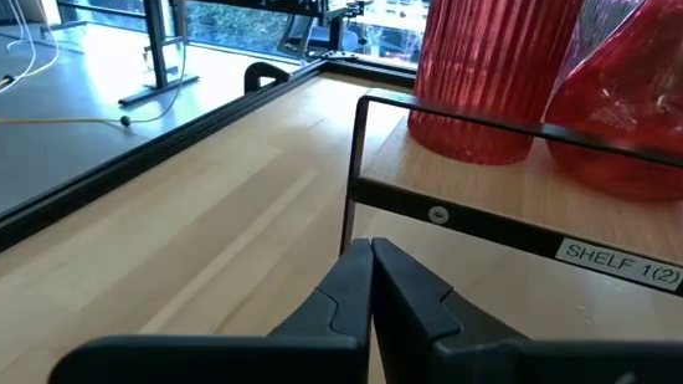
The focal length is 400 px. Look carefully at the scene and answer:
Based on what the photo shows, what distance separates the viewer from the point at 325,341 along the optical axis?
0.116 feet

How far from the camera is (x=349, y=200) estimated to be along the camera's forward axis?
0.164m

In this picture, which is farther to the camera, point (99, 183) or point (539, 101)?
point (99, 183)

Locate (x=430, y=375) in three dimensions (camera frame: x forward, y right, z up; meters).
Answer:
(0.061, 0.013, -0.028)

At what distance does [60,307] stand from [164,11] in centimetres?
322.2

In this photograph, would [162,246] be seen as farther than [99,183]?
No

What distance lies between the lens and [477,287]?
1.056 ft

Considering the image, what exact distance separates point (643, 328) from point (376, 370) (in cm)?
20.7

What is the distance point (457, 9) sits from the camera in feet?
0.506

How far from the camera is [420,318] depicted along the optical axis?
0.212 feet

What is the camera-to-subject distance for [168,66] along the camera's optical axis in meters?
3.244

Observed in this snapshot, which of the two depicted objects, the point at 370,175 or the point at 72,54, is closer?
the point at 370,175

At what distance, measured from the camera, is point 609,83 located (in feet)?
0.527

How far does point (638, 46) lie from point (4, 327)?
372 mm

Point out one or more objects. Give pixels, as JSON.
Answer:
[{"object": "yellow cable", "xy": [54, 118]}]

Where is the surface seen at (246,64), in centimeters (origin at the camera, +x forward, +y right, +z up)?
(370.6, -89.1, 119.6)

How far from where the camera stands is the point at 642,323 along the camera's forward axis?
0.304 m

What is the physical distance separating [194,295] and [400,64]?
0.698 meters
